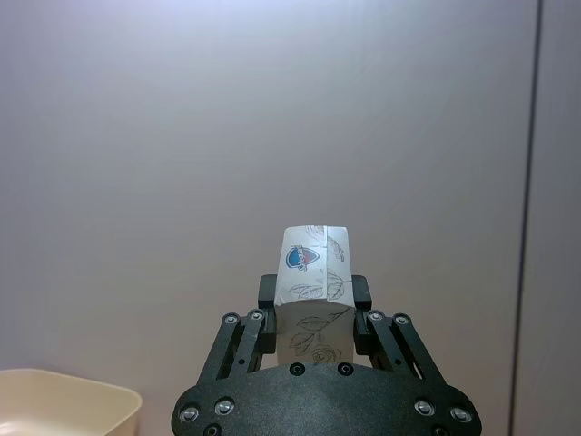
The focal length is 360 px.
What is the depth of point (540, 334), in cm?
38.3
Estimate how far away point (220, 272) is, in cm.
48.3
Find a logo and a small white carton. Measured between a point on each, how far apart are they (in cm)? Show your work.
Logo: pixel (301, 256), depth ~ 16.7 cm
Small white carton: pixel (313, 297), depth ~ 15.0 cm
Gap in the image plane ~ 1.6 cm
Depth gap = 16.7 - 15.0 = 1.7 cm
Total distance = sqrt(gap in the image plane**2 + depth gap**2) = sqrt(1.6**2 + 1.7**2) = 2.3 cm
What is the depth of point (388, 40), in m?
0.448
